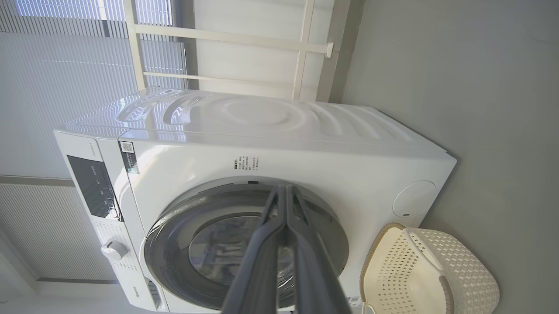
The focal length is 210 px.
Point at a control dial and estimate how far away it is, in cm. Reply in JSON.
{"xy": [113, 250], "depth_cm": 47.1}
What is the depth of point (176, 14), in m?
0.995
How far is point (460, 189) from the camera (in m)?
0.454
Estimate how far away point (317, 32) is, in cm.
110.1
